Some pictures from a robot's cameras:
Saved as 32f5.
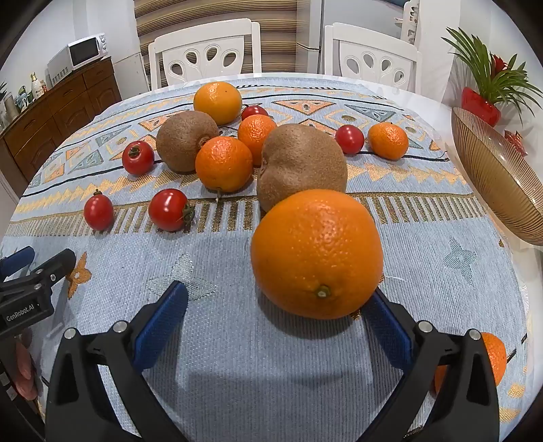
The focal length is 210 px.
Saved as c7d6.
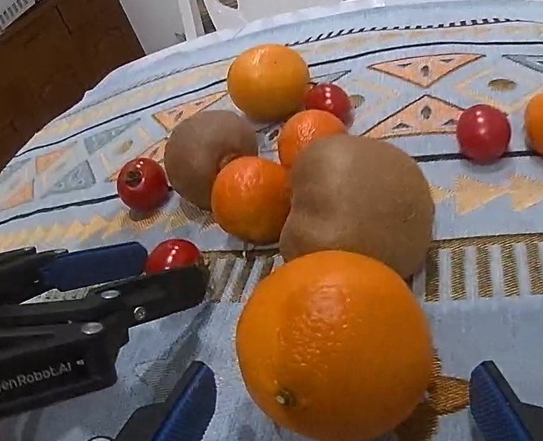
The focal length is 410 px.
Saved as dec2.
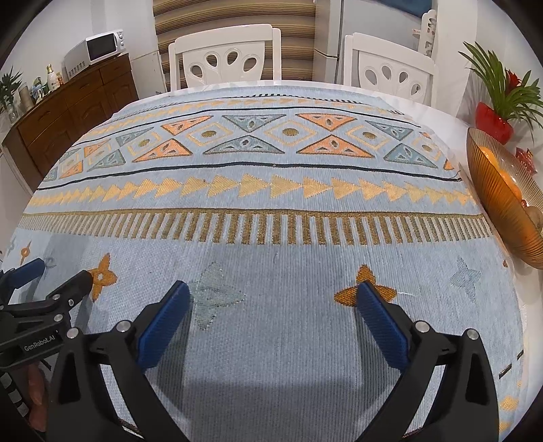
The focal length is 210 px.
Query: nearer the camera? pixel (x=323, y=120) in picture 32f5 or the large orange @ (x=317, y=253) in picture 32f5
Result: large orange @ (x=317, y=253) in picture 32f5
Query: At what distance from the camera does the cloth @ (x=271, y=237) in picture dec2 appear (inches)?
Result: 5.7
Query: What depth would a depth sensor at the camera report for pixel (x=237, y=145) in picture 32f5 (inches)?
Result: 5.3
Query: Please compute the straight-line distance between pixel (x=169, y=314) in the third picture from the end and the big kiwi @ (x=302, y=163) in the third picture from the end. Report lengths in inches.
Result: 3.9
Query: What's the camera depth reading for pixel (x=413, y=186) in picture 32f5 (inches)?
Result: 6.2
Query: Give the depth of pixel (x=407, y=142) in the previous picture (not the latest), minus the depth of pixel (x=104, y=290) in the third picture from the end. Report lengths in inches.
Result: 4.4
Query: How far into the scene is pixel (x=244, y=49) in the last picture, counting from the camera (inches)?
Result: 18.7
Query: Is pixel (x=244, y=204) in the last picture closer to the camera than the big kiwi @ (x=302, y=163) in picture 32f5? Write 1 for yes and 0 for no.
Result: 0
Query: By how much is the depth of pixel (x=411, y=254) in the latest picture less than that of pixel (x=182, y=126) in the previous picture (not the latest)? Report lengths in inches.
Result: 3.7
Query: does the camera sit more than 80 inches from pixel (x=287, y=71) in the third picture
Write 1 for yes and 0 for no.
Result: 0
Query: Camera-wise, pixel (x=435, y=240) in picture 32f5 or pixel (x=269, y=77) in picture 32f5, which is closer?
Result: pixel (x=435, y=240) in picture 32f5
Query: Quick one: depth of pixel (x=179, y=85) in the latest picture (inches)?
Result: 21.2
